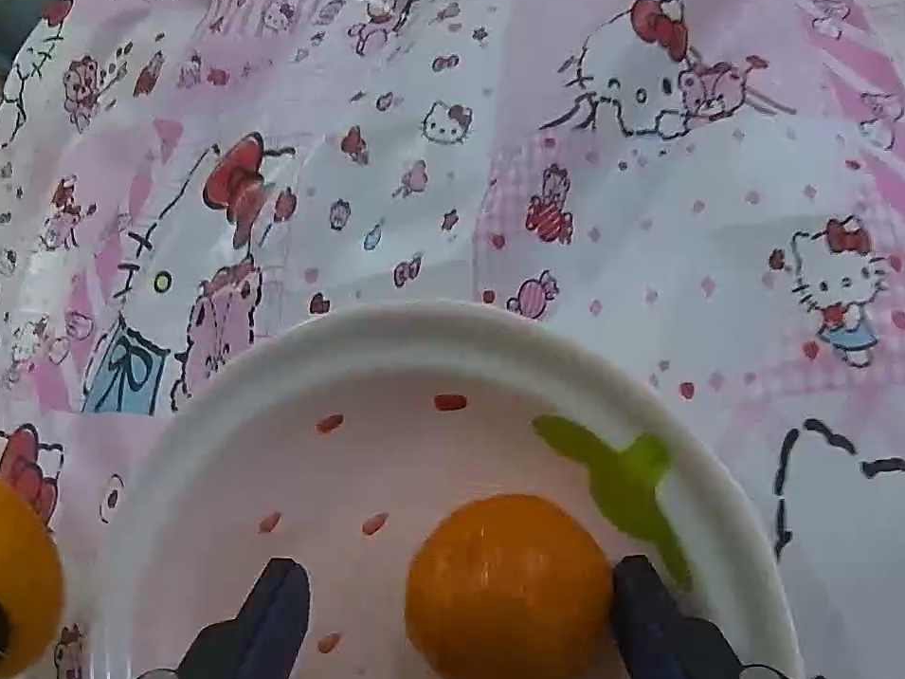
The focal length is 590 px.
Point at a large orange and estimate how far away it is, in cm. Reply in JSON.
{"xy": [510, 586], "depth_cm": 10.7}
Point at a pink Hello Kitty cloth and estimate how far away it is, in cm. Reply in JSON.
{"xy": [841, 111], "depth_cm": 12.6}
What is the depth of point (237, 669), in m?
0.08
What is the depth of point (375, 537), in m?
0.16
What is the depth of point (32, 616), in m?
0.12
